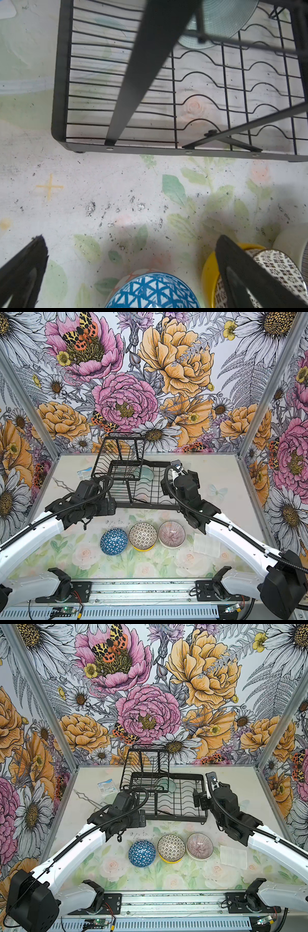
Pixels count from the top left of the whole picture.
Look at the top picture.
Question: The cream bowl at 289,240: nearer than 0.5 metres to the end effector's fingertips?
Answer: yes

